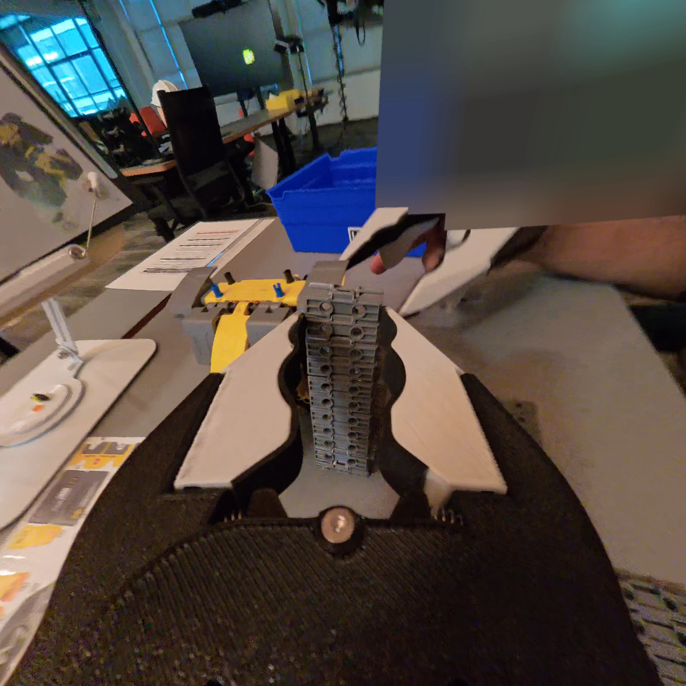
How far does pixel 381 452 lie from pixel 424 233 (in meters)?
0.213

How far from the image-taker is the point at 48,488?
0.829 ft

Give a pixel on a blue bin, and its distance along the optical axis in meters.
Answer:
(322, 199), 0.403 meters

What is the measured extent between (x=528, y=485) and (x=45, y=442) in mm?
409

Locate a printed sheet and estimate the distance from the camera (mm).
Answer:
(199, 248), 589 mm

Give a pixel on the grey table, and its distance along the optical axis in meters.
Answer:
(537, 371), 0.250 meters

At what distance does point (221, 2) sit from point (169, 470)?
265.08 inches

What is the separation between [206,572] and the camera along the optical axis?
46 mm

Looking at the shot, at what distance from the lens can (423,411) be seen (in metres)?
0.080

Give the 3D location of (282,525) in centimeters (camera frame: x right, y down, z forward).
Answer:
(-1.1, 3.3, 5.2)

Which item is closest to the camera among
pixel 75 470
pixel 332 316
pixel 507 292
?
pixel 332 316

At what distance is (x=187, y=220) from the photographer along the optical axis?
190.3 centimetres

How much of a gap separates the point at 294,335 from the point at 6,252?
270 mm

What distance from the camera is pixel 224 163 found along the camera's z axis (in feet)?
6.590

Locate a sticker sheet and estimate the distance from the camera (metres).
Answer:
(66,494), 0.245 metres

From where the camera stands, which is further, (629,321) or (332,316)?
(629,321)

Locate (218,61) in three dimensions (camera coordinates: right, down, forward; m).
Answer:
(-2.036, -4.607, 4.719)

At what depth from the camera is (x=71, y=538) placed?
0.716ft

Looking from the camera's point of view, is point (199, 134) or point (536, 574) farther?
point (199, 134)

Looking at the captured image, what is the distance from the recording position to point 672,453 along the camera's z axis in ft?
0.620

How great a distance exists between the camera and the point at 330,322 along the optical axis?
0.464ft

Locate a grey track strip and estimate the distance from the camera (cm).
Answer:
(341, 390), 16.3 cm
